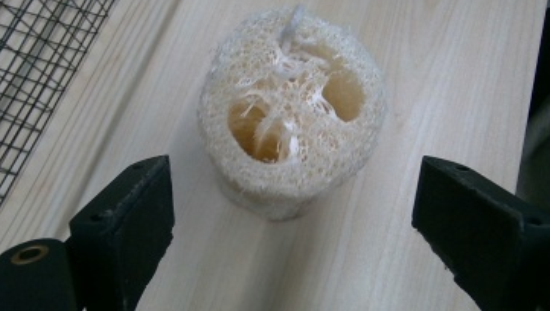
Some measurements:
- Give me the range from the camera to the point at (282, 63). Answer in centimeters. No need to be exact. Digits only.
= 11
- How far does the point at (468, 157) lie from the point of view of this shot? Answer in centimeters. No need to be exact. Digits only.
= 19
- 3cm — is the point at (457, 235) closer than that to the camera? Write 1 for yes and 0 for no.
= 0
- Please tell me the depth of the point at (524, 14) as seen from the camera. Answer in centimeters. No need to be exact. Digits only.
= 21
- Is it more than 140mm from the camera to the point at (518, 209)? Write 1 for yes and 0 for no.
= 0
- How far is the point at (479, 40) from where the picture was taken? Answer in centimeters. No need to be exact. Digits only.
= 20
